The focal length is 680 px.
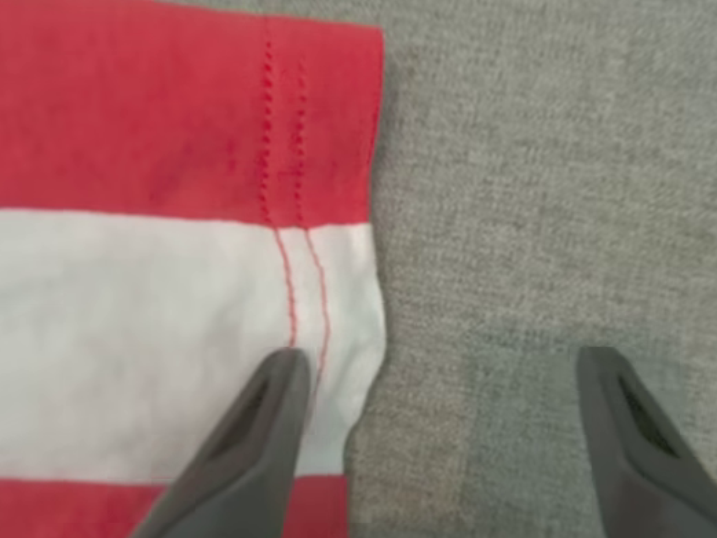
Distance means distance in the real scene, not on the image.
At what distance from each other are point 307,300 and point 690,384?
0.064 metres

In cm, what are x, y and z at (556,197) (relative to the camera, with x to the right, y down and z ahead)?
(3.4, -1.2, 11.5)

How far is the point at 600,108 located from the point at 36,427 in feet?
0.338

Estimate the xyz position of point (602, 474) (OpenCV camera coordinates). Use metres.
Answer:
(0.033, 0.027, 0.088)

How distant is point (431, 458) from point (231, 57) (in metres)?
0.072

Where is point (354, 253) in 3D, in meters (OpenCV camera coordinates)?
(0.000, -0.002, 0.112)

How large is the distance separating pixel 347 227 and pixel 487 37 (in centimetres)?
4.3

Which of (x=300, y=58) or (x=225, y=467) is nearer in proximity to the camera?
(x=225, y=467)

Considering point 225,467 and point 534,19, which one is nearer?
point 225,467

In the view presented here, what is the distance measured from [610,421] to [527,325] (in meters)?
0.028

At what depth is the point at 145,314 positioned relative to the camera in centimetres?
10.4

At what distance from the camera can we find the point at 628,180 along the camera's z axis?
0.113 m

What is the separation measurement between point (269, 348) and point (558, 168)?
0.057 metres

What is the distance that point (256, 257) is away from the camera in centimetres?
10.6

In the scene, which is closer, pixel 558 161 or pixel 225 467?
pixel 225 467

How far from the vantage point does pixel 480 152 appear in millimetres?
118

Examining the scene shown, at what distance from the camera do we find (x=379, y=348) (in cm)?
11.5

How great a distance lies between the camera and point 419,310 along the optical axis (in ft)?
0.383

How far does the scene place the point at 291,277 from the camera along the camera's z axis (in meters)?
0.106

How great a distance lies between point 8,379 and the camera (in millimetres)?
102

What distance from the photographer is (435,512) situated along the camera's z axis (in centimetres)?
11.2
